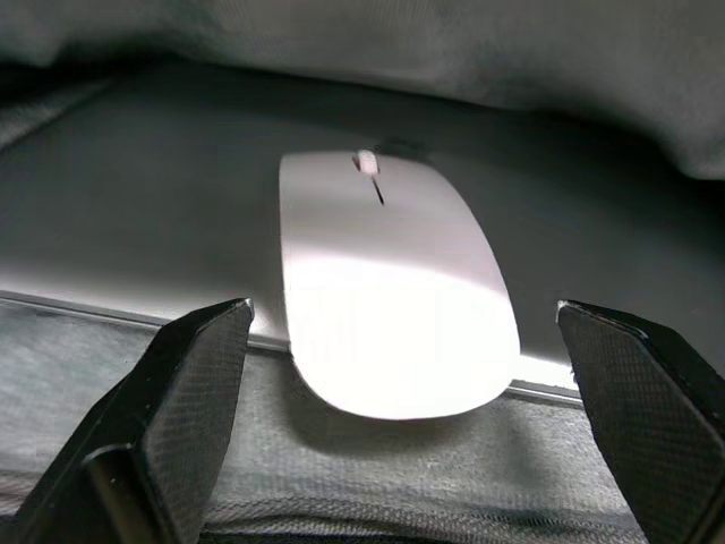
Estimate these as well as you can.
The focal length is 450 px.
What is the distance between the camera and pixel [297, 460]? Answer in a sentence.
Looking through the camera, pixel [297, 460] is about 10.3 centimetres away.
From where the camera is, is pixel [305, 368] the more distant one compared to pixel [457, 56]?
No.
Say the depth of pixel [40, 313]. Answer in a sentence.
Looking through the camera, pixel [40, 313] is about 11.8 centimetres away.
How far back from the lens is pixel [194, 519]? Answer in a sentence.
The distance from the camera to pixel [194, 519] is 6.9 centimetres.
